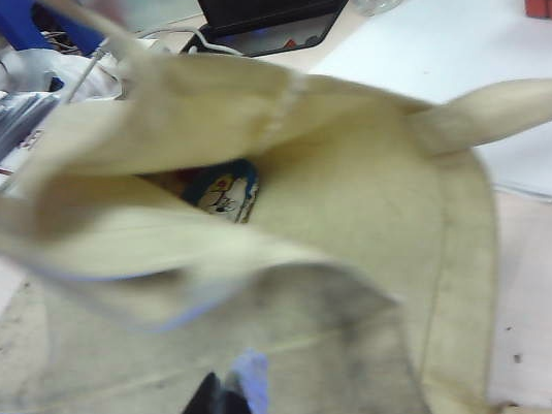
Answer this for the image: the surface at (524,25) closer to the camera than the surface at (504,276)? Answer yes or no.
no
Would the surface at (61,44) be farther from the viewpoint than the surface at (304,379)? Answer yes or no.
yes
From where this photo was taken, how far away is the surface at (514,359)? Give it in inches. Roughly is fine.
about 9 inches
